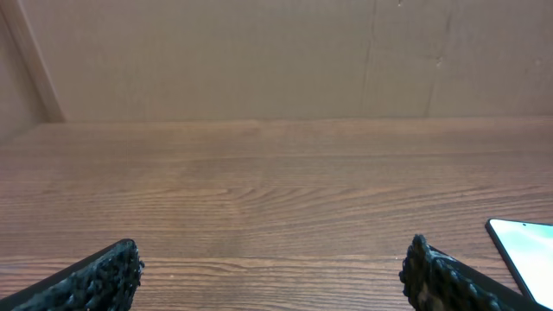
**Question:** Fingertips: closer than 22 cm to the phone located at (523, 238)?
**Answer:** No.

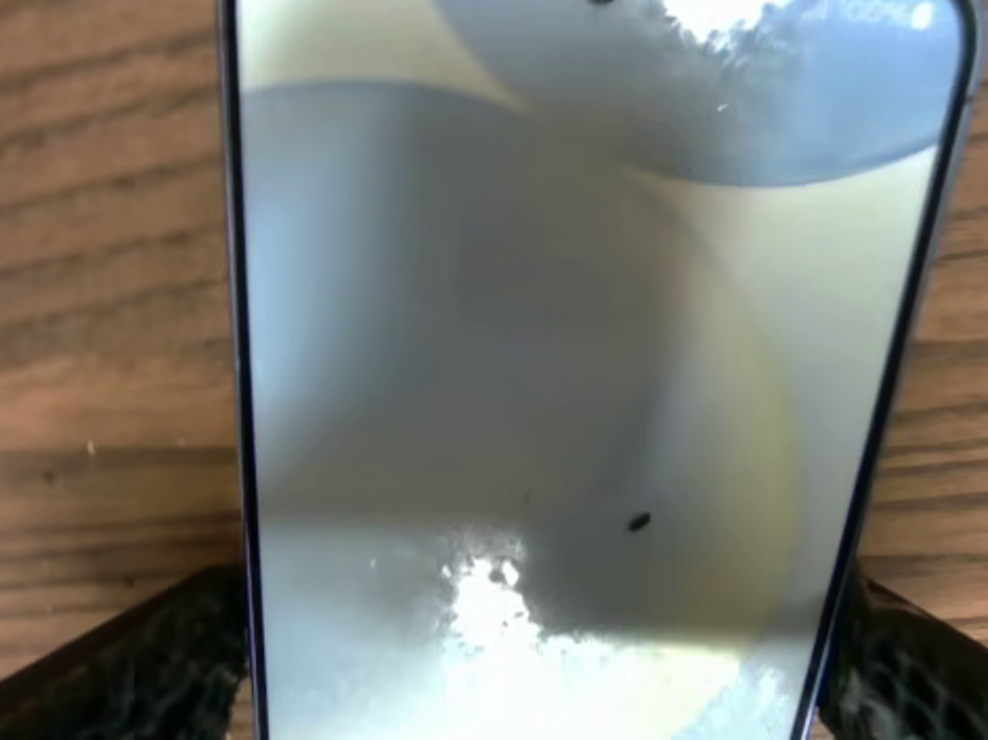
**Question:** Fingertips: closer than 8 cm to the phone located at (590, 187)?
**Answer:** Yes.

